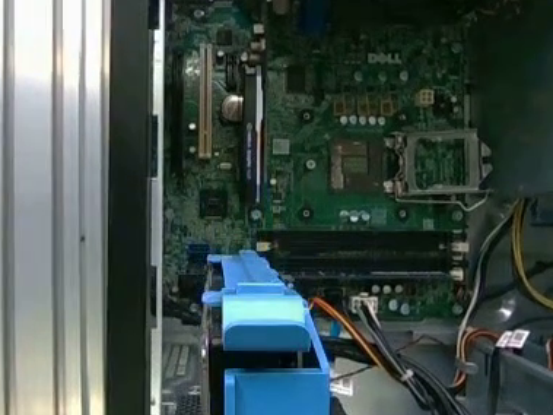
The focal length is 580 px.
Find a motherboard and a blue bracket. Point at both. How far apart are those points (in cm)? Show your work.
Motherboard: pixel (323, 152), depth ≈ 44.8 cm
Blue bracket: pixel (276, 408), depth ≈ 11.3 cm
Offset in the image plane ≈ 10.4 cm
Depth offset = 44.8 − 11.3 = 33.5 cm
Straight-line distance = √(offset in the image plane² + depth offset²) = √(10.4² + 33.5²) = 35.1 cm
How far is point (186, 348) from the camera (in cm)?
42.9
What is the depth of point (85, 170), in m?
0.47
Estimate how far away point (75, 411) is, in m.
0.46
